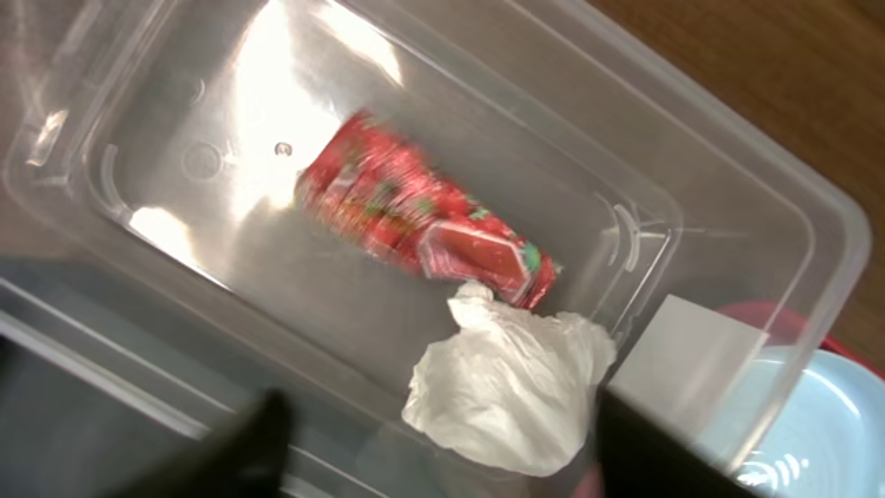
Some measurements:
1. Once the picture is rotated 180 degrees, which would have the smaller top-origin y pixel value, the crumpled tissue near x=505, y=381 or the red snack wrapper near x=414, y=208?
the crumpled tissue
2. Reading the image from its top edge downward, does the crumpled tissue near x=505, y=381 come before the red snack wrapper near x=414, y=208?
no
